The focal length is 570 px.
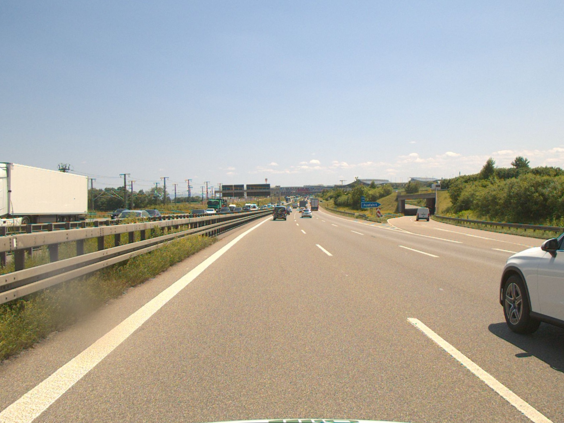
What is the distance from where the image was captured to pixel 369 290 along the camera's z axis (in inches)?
435

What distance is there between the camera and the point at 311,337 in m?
6.88

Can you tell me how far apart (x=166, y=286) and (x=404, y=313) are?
500 cm

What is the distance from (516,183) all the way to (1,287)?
57124 mm

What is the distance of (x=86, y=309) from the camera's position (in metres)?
8.02

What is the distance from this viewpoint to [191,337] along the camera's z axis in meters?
6.85

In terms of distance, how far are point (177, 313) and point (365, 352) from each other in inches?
128

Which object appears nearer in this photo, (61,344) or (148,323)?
(61,344)

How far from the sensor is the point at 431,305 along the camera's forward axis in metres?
9.45

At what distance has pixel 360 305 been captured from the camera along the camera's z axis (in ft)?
30.6

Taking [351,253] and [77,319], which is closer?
[77,319]

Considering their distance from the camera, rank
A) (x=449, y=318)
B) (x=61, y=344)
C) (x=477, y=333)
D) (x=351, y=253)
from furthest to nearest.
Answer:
1. (x=351, y=253)
2. (x=449, y=318)
3. (x=477, y=333)
4. (x=61, y=344)

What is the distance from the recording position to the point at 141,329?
7.36 m

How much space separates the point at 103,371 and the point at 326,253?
1519cm

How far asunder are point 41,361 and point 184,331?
1918 millimetres

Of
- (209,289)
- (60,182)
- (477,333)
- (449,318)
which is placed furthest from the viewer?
(60,182)

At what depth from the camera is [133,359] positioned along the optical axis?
5.80 m

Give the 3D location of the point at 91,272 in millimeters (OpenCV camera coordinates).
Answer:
(-3286, 996, 9807)

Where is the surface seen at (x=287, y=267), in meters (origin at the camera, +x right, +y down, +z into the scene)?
(0.16, 1.44, 15.47)

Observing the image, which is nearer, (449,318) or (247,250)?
(449,318)

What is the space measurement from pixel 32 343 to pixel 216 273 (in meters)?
7.71

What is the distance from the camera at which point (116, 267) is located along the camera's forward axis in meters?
11.3

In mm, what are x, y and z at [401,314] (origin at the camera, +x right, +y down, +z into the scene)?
(1815, 1484, 8636)
